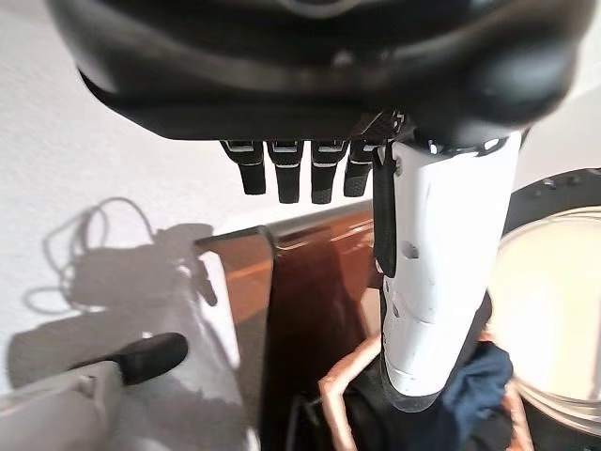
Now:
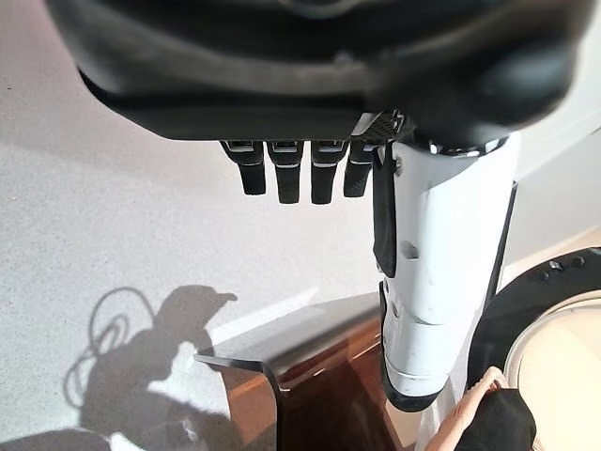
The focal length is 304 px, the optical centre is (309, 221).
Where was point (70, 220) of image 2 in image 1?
[70, 94]
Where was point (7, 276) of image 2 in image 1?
[11, 144]
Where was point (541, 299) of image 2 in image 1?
[528, 213]
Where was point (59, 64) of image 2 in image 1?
out of view
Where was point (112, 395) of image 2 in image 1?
[121, 263]
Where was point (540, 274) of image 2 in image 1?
[532, 191]
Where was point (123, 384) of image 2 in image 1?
[131, 256]
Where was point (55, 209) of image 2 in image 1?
[54, 81]
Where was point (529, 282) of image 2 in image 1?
[520, 197]
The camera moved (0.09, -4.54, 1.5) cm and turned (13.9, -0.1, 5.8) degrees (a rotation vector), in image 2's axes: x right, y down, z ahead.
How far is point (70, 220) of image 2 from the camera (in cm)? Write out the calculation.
In image 1: (70, 94)
Lens distortion: small
With the camera's turn undone = (70, 94) rotated by (-13.9, 0.1, -5.8) degrees = (77, 197)
Shift in y = 197 − 220 = -23 px
Pixels from centre = 197 − 221 = -24 px
Depth = (focal length × move down − pixels from centre × move ahead) / shift = (304 × (-4.54) − (-24) × 1.5) / (-23) = (-1380.16 − (-36)) / (-23) = -1344.16 / (-23) = 58.4 cm
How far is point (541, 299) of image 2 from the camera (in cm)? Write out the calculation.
In image 1: (528, 213)
Lens distortion: small
With the camera's turn undone = (528, 213) rotated by (-13.9, 0.1, -5.8) degrees = (534, 265)
Shift in y = 265 − 299 = -34 px
Pixels from centre = 265 − 221 = 44 px
Depth = (focal length × move down − pixels from centre × move ahead) / shift = (304 × (-4.54) − 44 × 1.5) / (-34) = (-1380.16 − 66) / (-34) = -1446.16 / (-34) = 42.5 cm
